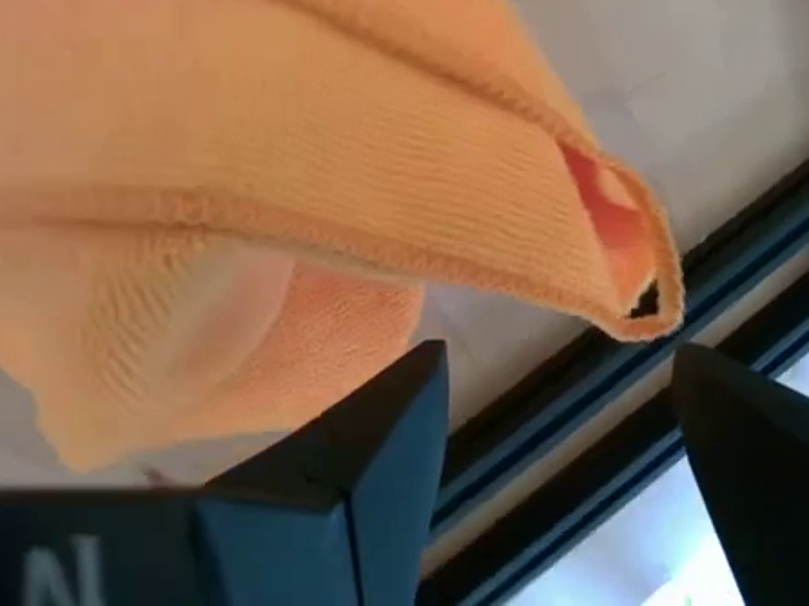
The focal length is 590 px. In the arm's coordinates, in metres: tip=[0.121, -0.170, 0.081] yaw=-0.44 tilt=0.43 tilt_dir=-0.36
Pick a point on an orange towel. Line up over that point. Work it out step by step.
Orange towel: pixel (247, 136)
Going straight down, the gripper lands at: (406, 253)
Offset right in the picture ≈ -0.046 m
Offset up in the picture ≈ 0.044 m
Picture right, in the arm's axes = (cos(yaw), sin(yaw)) = (cos(-0.44), sin(-0.44)) = (0.905, -0.426)
Picture up, in the arm's axes = (-sin(yaw), cos(yaw)) = (0.426, 0.905)
Move = offset right × picture right + offset up × picture up = -0.046 × (0.905, -0.426) + 0.044 × (0.426, 0.905) = (-0.023, 0.059) m
Goal = tip + move = (0.121, -0.170) + (-0.023, 0.059) = (0.098, -0.111) m
Distance to move = √((-0.023)² + 0.059²) = 0.063 m
Lined up before moving (within 0.02 m)? 0.063 ≥ 0.02, so no
